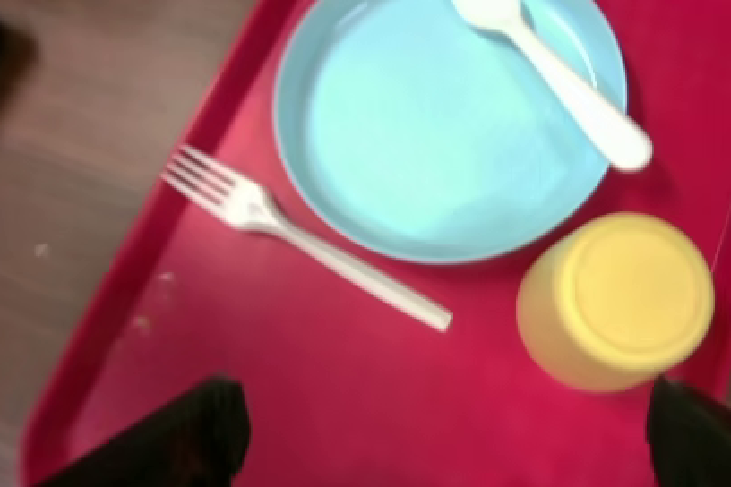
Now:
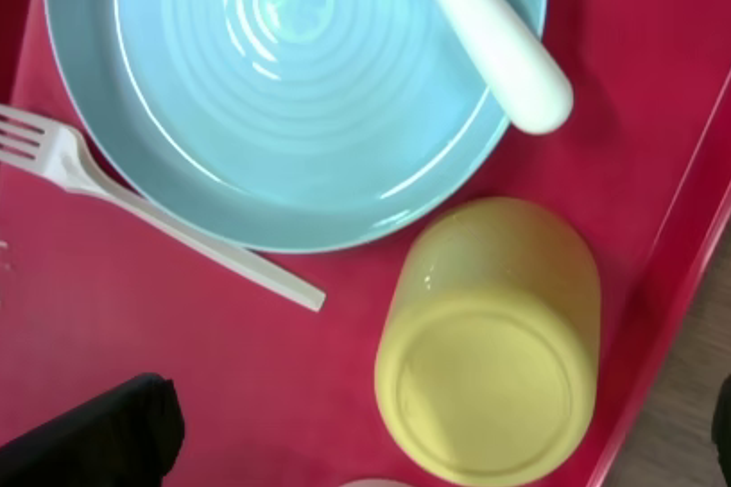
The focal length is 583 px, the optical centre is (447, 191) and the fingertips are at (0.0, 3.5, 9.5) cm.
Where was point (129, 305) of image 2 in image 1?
[271, 326]
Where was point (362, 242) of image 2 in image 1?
[492, 255]
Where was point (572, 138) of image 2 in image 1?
[643, 193]
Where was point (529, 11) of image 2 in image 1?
[613, 105]
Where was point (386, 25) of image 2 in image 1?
[510, 119]
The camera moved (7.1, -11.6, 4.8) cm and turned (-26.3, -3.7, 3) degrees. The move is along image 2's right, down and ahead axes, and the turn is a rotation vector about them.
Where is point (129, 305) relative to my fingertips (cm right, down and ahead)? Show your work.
In image 1: (271, 326)
Lens distortion: small
With the camera's turn undone = (271, 326) rotated by (26.3, 3.7, -3) degrees = (312, 62)
Parallax in y = 62 − 305 = -243 px
Pixels from centre = 62 − 191 = -129 px
Depth = (focal length × move down − pixels from centre × move ahead) / parallax = (583 × (-11.6) − (-129) × 4.8) / (-243) = (-6762.8 − (-619.2)) / (-243) = -6143.6 / (-243) = 25.3 cm
Right of the camera = (x − centre x) × depth / focal length = (129 − 447) × 25.3 / 583 = -13.8 cm
Down from the camera = (y − centre y) × depth / focal length = (305 − 191) × 25.3 / 583 = 4.9 cm
Offset = (right, down, depth) − fingertips = (-13.8, 4.9, 25.3) − (0.0, 3.5, 9.5) = (-13.8, 1.4, 15.8) cm
Between the fingers? no
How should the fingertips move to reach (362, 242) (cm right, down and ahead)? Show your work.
In image 1: (492, 255)
Lens distortion: small
With the camera's turn undone = (492, 255) rotated by (26.3, 3.7, -3) degrees = (531, -26)
Parallax in y = -26 − 242 = -268 px
Pixels from centre = -26 − 191 = -217 px
Depth = (focal length × move down − pixels from centre × move ahead) / parallax = (583 × (-11.6) − (-217) × 4.8) / (-268) = (-6762.8 − (-1041.6)) / (-268) = -5721.2 / (-268) = 21.3 cm
Right of the camera = (x − centre x) × depth / focal length = (362 − 447) × 21.3 / 583 = -3.1 cm
Down from the camera = (y − centre y) × depth / focal length = (242 − 191) × 21.3 / 583 = 1.9 cm
Offset = (right, down, depth) − fingertips = (-3.1, 1.9, 21.3) − (0.0, 3.5, 9.5) = (-3.1, -1.6, 11.8) cm
Between the fingers? no
